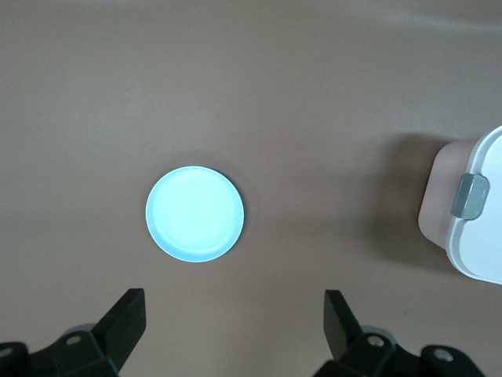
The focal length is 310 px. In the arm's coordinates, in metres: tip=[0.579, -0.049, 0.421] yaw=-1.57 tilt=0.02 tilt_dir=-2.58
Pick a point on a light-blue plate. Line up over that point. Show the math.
Light-blue plate: at (194, 204)
Going straight down, the gripper lands at: (245, 200)
Gap right in the image: about -0.101 m
Gap up in the image: about -0.005 m
Image right, in the arm's axes = (cos(yaw), sin(yaw)) = (cos(-1.57), sin(-1.57)) = (0.001, -1.000)
Image up, in the arm's axes = (-sin(yaw), cos(yaw)) = (1.000, 0.001)
Move = gap right * image right + gap up * image up = -0.101 * (0.001, -1.000) + (-0.005) * (1.000, 0.001) = (-0.005, 0.101) m
Goal = tip + move = (0.579, -0.049) + (-0.005, 0.101) = (0.574, 0.052) m
Length of the move = sqrt((-0.005)^2 + 0.101^2) = 0.101 m
Lined up to begin with (within 0.02 m)? 0.101 >= 0.02, so no
